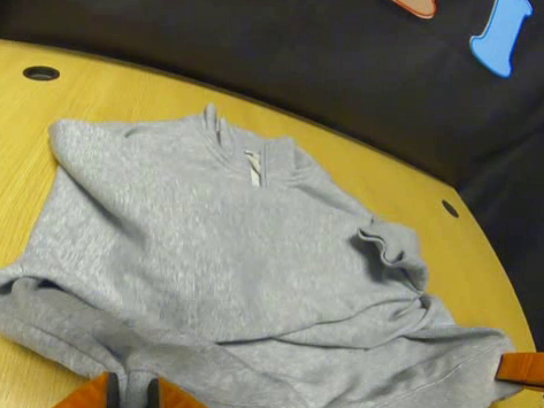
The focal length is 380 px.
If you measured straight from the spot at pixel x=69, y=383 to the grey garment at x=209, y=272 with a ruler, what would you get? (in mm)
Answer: 126 millimeters.
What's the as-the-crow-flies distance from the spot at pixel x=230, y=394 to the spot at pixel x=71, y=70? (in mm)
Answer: 501 millimeters.
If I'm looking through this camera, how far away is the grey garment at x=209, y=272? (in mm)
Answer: 249 millimeters.
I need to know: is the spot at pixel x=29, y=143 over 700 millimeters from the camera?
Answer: No.
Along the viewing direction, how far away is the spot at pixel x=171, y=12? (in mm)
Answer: 441 millimeters.
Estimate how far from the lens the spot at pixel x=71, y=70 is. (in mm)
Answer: 440 millimeters.
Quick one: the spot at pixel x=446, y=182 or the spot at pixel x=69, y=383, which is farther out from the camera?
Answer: The spot at pixel x=446, y=182.
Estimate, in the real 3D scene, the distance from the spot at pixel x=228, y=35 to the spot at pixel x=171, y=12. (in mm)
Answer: 95 millimeters.
